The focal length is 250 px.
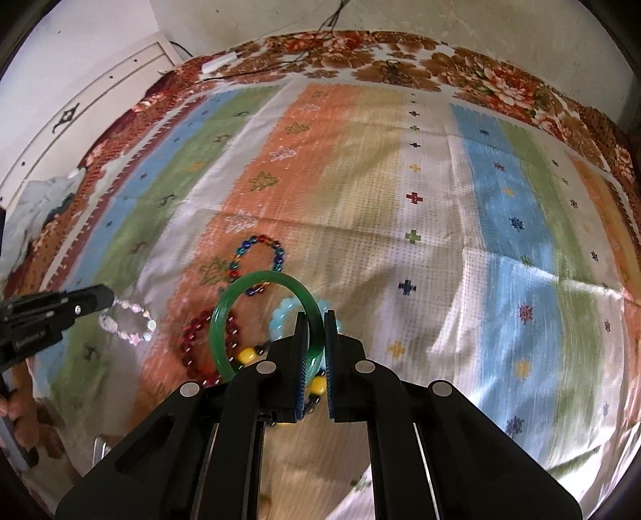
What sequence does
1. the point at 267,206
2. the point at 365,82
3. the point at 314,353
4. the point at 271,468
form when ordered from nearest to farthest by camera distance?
the point at 314,353
the point at 271,468
the point at 267,206
the point at 365,82

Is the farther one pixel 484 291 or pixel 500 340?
pixel 484 291

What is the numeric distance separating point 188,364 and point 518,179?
1.618 feet

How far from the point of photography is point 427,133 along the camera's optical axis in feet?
1.082

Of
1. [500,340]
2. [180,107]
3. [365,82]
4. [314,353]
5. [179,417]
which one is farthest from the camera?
[180,107]

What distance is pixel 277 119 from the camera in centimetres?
38.5

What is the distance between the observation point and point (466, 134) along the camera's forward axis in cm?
32.9

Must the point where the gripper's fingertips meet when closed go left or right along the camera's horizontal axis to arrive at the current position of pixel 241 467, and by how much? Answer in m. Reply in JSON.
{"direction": "left", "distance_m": 0.018}

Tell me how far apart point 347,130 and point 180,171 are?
0.280m

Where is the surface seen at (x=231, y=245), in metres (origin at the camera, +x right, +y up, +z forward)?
(-0.097, 0.018, 0.259)

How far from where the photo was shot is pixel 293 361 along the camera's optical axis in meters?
0.082

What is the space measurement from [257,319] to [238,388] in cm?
15.5

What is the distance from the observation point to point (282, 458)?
148 mm

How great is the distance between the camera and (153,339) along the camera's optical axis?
8.12 inches

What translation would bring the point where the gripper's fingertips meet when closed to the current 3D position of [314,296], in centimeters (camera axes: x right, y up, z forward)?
(-0.5, 0.6, 9.1)

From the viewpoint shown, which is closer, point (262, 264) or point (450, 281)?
point (450, 281)

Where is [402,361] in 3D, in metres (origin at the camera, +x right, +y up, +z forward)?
(0.068, -0.081, 0.181)

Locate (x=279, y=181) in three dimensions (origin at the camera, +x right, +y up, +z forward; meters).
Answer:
(-0.051, 0.103, 0.300)

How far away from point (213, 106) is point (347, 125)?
35.9 centimetres

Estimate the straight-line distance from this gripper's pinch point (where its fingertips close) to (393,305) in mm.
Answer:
99

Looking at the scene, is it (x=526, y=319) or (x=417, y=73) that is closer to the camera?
(x=526, y=319)

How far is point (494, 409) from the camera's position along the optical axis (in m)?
0.147

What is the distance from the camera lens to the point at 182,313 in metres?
0.221

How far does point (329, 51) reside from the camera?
0.550 m

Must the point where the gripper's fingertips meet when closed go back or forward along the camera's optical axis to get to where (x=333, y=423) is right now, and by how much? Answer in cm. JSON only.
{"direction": "forward", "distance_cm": 3.3}

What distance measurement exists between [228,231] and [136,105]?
85.3 cm

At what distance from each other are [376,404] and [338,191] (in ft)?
0.826
